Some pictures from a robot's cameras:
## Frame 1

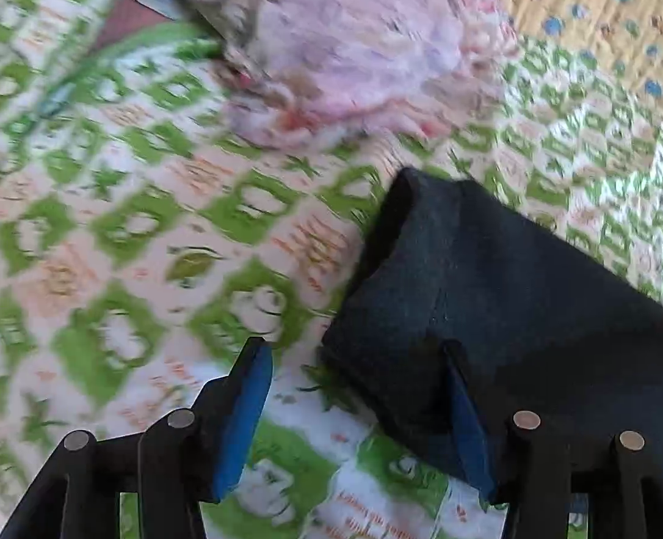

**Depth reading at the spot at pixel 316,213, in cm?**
20.2 centimetres

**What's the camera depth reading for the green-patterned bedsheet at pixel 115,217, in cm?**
17.5 centimetres

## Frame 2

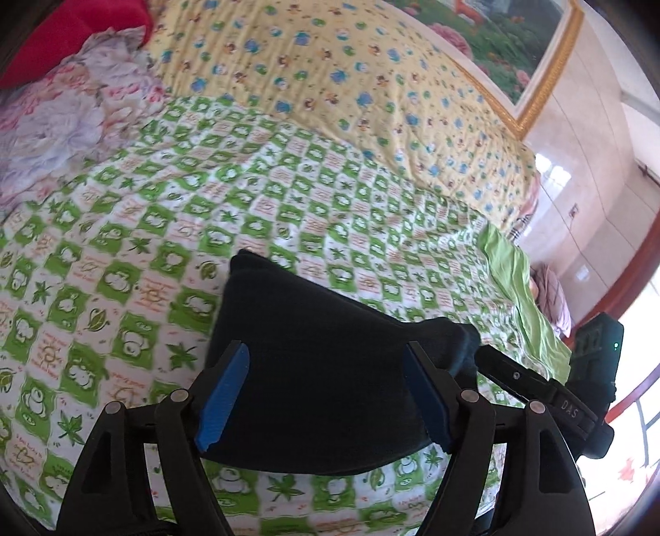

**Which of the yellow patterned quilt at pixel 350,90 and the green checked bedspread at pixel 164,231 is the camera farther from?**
the yellow patterned quilt

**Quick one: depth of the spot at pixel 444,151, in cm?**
60.1 centimetres

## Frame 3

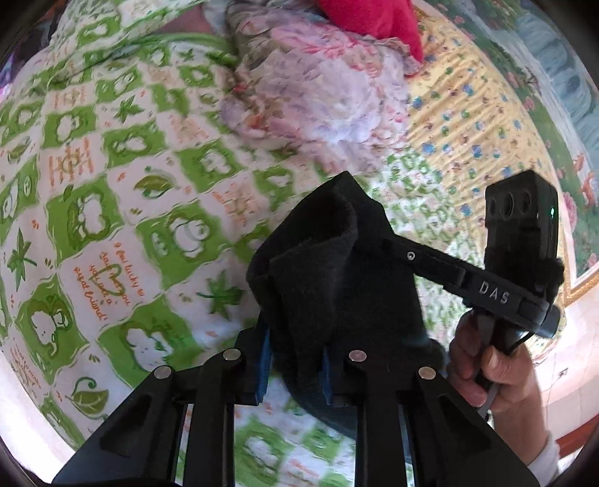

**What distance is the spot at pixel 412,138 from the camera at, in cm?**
49.1 centimetres

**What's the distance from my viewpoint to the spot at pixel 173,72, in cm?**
16.3 centimetres

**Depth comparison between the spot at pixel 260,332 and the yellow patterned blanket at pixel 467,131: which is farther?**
the yellow patterned blanket at pixel 467,131

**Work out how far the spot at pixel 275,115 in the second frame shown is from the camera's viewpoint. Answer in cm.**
50.0 centimetres

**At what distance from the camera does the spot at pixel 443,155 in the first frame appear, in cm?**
26.7 centimetres

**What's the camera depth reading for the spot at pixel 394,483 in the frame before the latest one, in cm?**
15.7 centimetres

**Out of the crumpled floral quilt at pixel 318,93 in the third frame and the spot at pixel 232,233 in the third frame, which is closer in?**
the spot at pixel 232,233 in the third frame

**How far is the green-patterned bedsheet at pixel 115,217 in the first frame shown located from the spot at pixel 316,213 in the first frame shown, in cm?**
11.1 centimetres

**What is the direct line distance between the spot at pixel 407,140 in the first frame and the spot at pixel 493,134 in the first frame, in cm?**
10.2 centimetres

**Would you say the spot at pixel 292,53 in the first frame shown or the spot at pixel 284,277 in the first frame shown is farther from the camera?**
the spot at pixel 292,53 in the first frame shown

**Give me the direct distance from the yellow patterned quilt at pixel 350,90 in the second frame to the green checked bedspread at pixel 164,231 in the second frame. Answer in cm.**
49.2 centimetres

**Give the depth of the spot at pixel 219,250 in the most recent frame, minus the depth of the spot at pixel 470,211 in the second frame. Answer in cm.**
-53.0 centimetres

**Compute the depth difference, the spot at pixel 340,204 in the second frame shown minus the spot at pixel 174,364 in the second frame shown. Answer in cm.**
29.2 centimetres

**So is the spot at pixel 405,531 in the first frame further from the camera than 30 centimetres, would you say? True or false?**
false

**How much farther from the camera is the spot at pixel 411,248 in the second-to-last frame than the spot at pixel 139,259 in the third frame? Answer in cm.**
38.5 centimetres

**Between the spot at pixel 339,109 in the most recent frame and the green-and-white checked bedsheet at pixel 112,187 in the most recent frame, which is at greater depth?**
the spot at pixel 339,109 in the most recent frame

